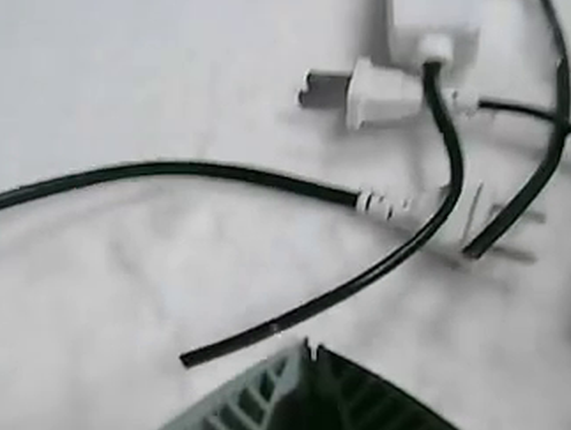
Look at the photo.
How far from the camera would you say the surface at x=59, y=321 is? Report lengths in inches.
Estimated at 8.1 inches.
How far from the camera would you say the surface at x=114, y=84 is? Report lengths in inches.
Estimated at 9.0 inches.
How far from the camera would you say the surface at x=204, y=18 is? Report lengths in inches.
Estimated at 9.2 inches.
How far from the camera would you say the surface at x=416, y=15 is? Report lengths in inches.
Estimated at 8.5 inches.
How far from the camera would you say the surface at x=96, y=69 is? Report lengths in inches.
Estimated at 9.1 inches.
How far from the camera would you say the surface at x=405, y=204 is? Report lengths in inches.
Estimated at 8.0 inches.
